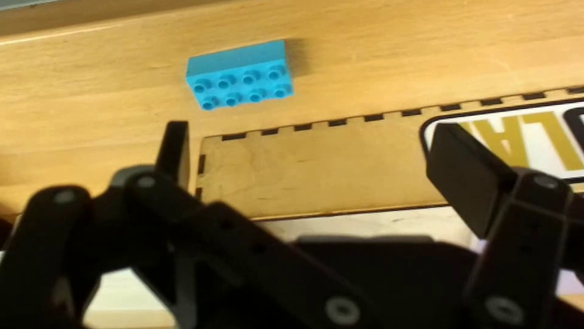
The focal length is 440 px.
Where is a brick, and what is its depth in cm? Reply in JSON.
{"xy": [239, 75], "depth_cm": 28.6}
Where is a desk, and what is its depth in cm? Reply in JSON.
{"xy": [41, 91], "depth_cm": 33.9}
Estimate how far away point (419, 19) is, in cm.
27.1
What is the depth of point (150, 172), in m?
0.12
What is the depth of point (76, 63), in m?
0.32
